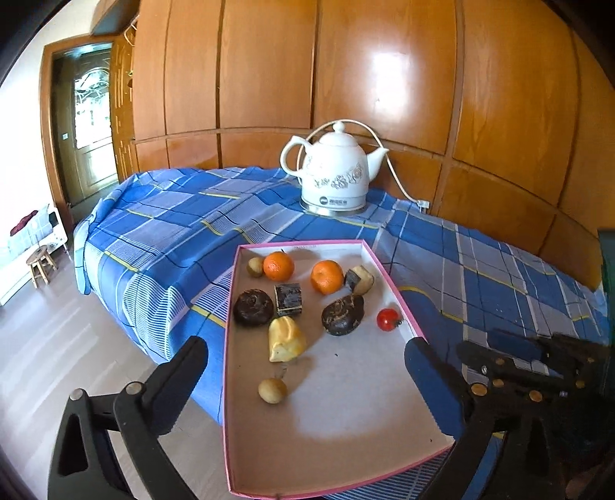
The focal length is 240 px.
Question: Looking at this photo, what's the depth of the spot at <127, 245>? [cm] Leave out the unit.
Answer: 38.0

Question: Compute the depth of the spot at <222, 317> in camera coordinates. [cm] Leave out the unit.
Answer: 25.6

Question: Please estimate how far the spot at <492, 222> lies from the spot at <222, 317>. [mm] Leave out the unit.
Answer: 681

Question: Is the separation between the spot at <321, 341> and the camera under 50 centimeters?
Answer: yep

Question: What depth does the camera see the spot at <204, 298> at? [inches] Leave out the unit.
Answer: 11.0

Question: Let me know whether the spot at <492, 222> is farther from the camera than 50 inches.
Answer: nope

